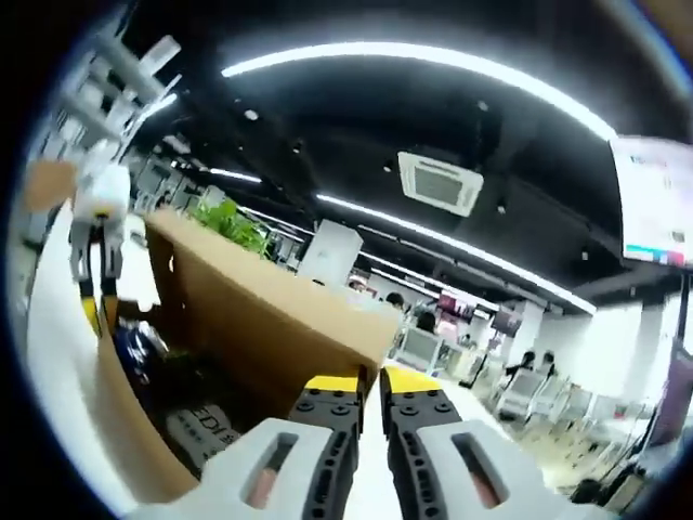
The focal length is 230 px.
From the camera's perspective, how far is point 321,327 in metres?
0.11

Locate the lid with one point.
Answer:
[261, 315]

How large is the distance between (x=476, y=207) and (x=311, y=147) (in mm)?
2561

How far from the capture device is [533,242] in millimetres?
2915

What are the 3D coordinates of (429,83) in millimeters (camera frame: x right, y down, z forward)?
(553, -1583, 1477)

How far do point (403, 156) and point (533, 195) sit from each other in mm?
1648

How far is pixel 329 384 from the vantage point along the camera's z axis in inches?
3.23

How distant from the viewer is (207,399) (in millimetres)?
154

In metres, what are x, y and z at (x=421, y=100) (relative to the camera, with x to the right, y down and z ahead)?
(0.519, -1.539, 1.684)

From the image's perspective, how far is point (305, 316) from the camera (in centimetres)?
11.5

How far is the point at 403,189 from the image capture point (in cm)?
300.4

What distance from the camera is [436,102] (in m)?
1.64

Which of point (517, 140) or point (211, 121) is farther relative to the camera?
point (211, 121)

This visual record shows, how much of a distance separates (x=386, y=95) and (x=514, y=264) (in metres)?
3.84

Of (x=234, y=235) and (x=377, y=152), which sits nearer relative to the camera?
(x=234, y=235)

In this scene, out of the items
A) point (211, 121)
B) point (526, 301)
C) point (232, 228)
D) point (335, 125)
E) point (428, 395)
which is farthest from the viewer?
point (526, 301)

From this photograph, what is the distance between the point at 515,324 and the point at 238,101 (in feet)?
17.77

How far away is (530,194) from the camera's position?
2125 millimetres
